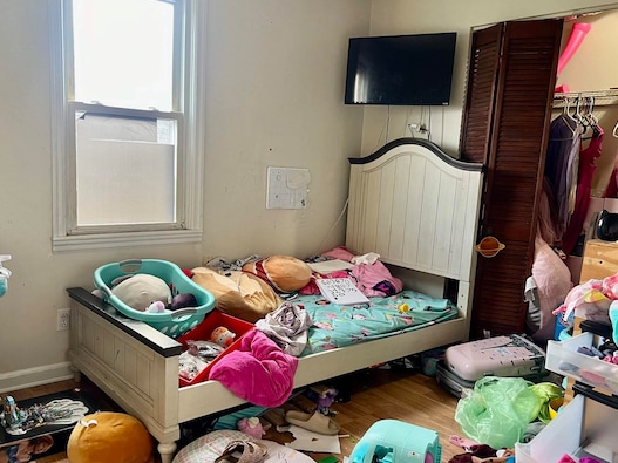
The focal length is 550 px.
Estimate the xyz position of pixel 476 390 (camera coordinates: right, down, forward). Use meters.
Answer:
(0.84, 0.80, 2.76)

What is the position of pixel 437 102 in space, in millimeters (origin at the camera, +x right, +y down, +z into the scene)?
(816, -816, 3535)

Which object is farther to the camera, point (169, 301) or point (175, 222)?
point (175, 222)

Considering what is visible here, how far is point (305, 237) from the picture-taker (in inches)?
156

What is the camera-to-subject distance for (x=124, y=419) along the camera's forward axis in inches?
87.7

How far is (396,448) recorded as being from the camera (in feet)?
6.24

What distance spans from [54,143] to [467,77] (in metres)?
2.48

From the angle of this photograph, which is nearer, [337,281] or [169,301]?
[169,301]

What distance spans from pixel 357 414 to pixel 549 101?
202cm

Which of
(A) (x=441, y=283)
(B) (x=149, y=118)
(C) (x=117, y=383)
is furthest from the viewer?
(A) (x=441, y=283)

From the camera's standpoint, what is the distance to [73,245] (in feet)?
9.52

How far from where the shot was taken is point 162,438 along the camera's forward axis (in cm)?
216

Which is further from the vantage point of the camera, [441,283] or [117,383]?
[441,283]

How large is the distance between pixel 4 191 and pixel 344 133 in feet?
7.62

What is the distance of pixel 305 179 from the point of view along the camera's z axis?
12.7ft

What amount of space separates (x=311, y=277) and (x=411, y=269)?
741 mm

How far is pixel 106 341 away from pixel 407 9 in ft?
9.62

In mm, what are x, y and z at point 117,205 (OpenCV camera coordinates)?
(-1088, -146, 3093)

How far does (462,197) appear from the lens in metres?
3.42

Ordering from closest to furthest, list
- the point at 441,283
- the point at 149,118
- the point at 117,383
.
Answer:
the point at 117,383 → the point at 149,118 → the point at 441,283

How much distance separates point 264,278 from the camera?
3.36 m

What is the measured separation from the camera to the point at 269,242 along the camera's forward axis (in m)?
3.76

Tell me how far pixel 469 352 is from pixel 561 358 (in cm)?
130
